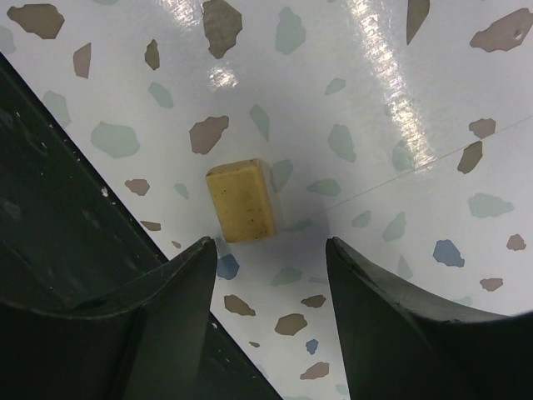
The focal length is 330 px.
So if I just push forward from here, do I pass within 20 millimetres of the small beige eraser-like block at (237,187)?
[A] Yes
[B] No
B
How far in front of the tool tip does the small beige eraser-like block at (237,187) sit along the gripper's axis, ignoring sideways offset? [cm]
0.9 centimetres
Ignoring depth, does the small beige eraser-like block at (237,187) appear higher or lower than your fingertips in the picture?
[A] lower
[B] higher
B
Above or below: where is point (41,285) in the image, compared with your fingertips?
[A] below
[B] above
A
